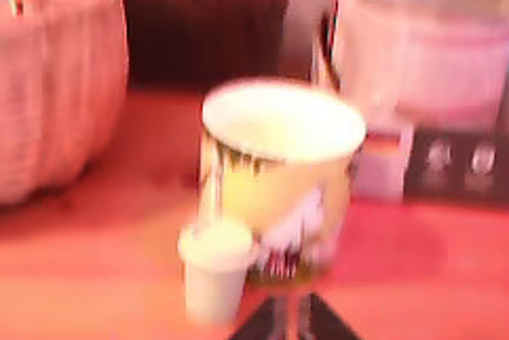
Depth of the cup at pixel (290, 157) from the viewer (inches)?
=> 17.4 in from the camera.
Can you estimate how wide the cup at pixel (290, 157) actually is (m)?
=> 0.074 m
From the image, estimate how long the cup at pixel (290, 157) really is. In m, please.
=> 0.108 m end to end.
